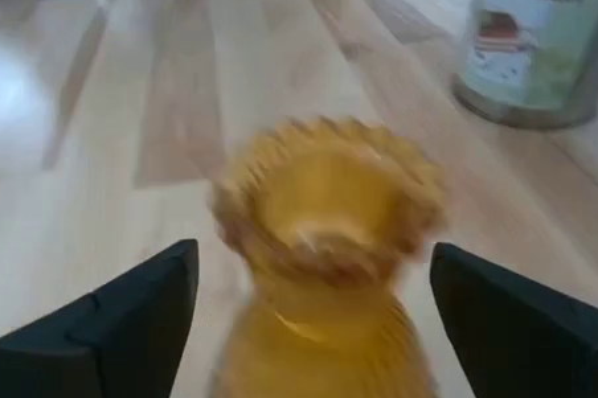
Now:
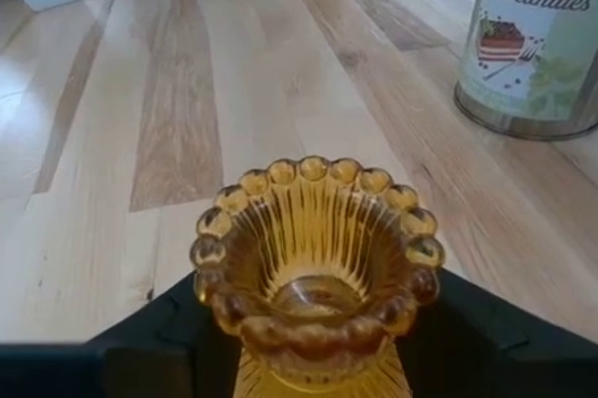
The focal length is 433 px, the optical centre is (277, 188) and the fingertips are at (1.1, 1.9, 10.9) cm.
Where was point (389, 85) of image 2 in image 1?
[389, 75]
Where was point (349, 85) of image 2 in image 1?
[351, 74]
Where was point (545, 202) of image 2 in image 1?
[538, 189]
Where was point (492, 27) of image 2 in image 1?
[490, 17]
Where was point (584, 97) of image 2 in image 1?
[577, 87]
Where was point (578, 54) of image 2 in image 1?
[572, 45]
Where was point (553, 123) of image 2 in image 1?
[548, 113]
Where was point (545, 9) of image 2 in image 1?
[541, 1]
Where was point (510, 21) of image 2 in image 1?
[506, 12]
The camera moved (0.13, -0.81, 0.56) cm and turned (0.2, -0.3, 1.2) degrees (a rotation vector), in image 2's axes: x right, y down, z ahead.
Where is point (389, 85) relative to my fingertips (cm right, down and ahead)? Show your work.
Same point in image 1: (389, 75)
Lens distortion: small
Without the rotation = (389, 75) rotated by (-0.2, 0.3, -1.2) degrees = (389, 74)
Disparity in y = 74 − 85 = -11 px
Pixels from centre = 74 − 188 = -114 px
Depth = (focal length × move down − pixels from centre × move ahead) / disparity = (433 × (-0.81) − (-114) × 0.56) / (-11) = (-350.73 − (-63.84)) / (-11) = -286.89 / (-11) = 26.1 cm
Right of the camera = (x − centre x) × depth / focal length = (389 − 277) × 26.1 / 433 = 6.8 cm
Down from the camera = (y − centre y) × depth / focal length = (85 − 188) × 26.1 / 433 = -6.2 cm
From the fingertips = (right, down, depth) − fingertips = (6.8, -6.2, 26.1) − (1.1, 1.9, 10.9) = (5.7, -8.1, 15.2) cm
Would closing now pinch that exact spot? no
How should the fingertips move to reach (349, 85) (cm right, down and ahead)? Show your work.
Same point in image 1: (351, 74)
Lens distortion: small
Without the rotation = (351, 74) rotated by (-0.2, 0.3, -1.2) degrees = (351, 74)
Disparity in y = 74 − 85 = -11 px
Pixels from centre = 74 − 188 = -114 px
Depth = (focal length × move down − pixels from centre × move ahead) / disparity = (433 × (-0.81) − (-114) × 0.56) / (-11) = (-350.73 − (-63.84)) / (-11) = -286.89 / (-11) = 26.1 cm
Right of the camera = (x − centre x) × depth / focal length = (349 − 277) × 26.1 / 433 = 4.3 cm
Down from the camera = (y − centre y) × depth / focal length = (85 − 188) × 26.1 / 433 = -6.2 cm
From the fingertips = (right, down, depth) − fingertips = (4.3, -6.2, 26.1) − (1.1, 1.9, 10.9) = (3.2, -8.1, 15.2) cm
Would closing now pinch that exact spot? no
